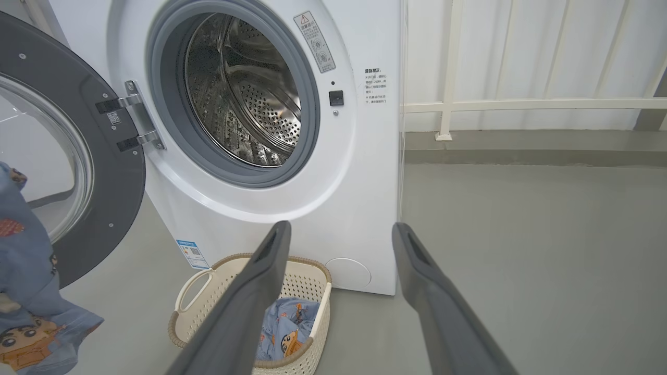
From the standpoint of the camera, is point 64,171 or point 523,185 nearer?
point 64,171

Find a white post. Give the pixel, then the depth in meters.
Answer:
(451, 68), 0.987 meters

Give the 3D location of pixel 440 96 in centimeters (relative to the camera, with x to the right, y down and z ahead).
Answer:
(45.6, -38.0, 108.3)

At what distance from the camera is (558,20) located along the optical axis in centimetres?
86.0

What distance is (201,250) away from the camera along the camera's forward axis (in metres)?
0.667

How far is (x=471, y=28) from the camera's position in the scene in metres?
0.943

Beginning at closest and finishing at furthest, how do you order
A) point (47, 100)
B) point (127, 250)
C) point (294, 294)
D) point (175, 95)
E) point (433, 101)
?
1. point (47, 100)
2. point (175, 95)
3. point (294, 294)
4. point (127, 250)
5. point (433, 101)

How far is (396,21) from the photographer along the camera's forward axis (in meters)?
0.308

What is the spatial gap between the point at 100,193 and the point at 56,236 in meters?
0.093

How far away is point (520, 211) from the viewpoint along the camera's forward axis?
0.801m

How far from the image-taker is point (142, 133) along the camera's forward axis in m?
0.497

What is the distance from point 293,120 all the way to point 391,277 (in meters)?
0.496

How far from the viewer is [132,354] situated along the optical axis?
55.1cm

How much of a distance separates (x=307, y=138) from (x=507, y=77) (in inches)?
38.56

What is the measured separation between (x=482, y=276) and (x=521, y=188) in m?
0.472

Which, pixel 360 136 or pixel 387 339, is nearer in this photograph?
pixel 360 136

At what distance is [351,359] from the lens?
493 millimetres

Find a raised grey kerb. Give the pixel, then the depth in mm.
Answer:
(521, 140), 1050 mm

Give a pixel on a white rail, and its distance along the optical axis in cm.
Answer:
(521, 104), 99.8 cm

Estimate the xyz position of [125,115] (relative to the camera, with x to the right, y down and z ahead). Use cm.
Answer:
(-37.0, -12.9, 46.0)
